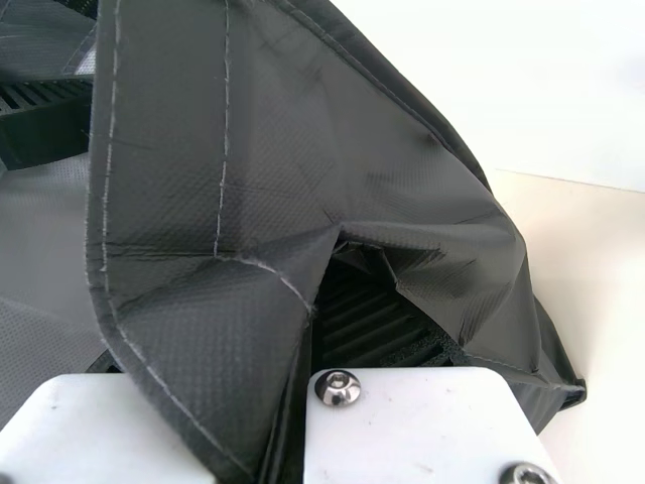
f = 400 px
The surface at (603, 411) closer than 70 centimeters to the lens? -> yes
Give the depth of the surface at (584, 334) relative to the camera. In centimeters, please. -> 32.7
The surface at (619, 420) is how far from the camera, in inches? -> 11.5
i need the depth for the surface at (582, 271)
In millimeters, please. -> 347
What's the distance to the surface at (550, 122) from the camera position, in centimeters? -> 32.4
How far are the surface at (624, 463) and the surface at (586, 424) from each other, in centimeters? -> 3.0
